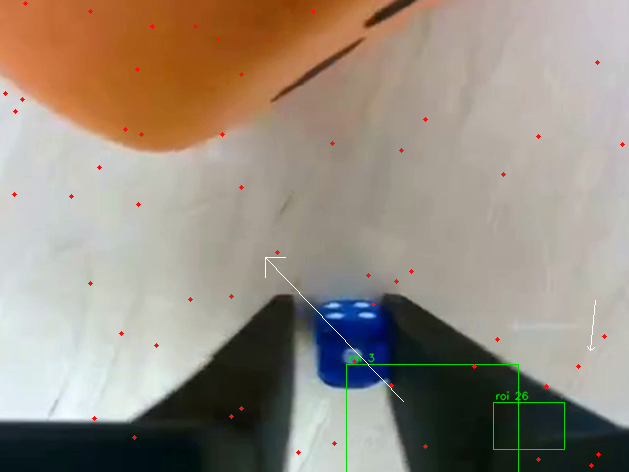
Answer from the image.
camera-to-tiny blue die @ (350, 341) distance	3.9 inches
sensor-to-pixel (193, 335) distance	4.4 inches
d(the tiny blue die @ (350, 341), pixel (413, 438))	0.8 inches
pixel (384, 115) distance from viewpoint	4.1 inches
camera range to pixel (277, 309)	3.8 inches
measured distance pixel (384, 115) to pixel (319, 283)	1.5 inches
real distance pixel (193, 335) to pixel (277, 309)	1.0 inches
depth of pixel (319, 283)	4.4 inches
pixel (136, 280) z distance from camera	4.2 inches
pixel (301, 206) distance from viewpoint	4.2 inches
